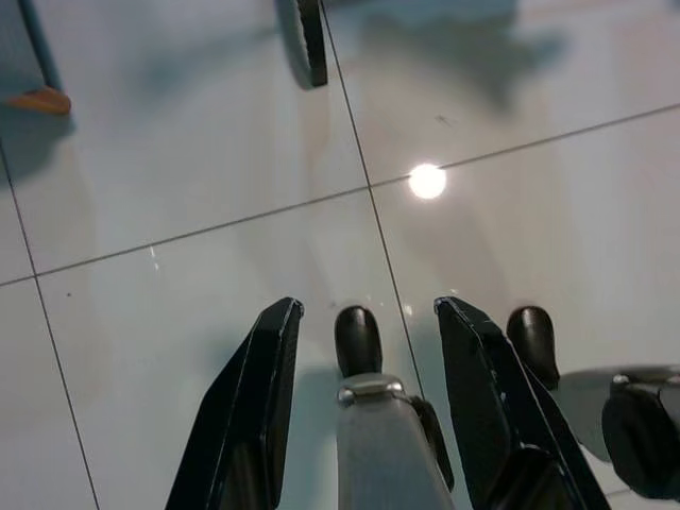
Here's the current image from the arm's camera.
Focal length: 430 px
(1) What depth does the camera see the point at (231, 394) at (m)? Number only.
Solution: 0.075
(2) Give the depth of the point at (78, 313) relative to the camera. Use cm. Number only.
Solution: 67.4
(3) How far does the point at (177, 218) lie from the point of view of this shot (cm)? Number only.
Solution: 66.3
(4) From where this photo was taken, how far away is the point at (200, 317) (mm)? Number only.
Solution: 671
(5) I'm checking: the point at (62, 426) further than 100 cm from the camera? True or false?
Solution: false
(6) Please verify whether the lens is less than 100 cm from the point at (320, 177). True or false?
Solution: true
